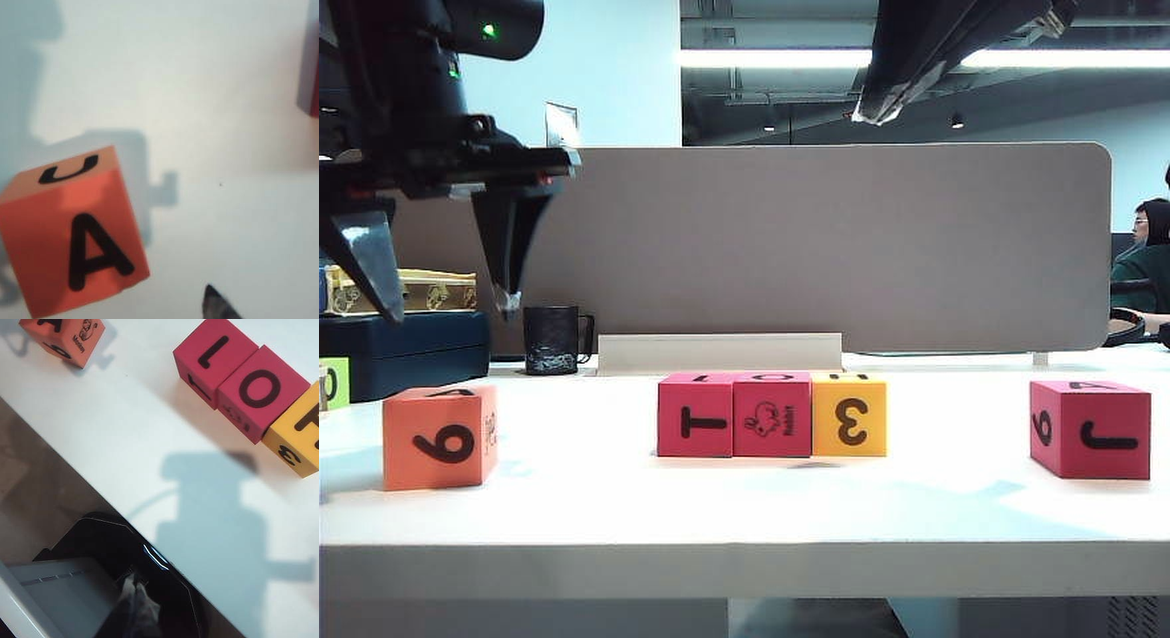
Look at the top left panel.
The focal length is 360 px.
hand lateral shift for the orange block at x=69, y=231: 1.0 cm left
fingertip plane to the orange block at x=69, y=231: 4.6 cm
